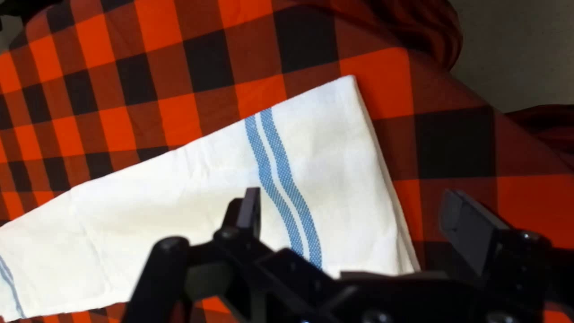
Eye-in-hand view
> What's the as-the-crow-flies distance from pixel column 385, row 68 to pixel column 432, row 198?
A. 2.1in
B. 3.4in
B
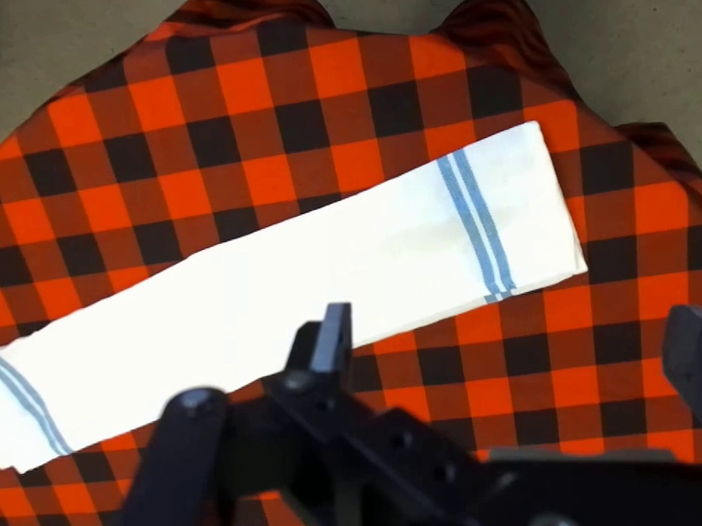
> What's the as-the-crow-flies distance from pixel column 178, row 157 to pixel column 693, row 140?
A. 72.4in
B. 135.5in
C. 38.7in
C
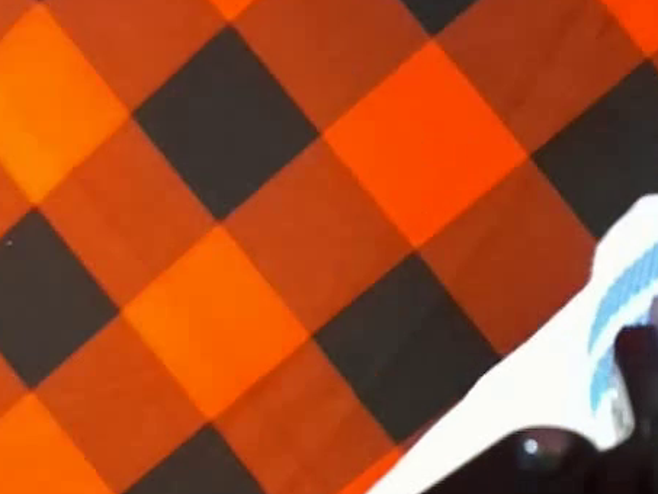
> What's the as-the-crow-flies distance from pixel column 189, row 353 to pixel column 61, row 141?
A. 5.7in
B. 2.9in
B
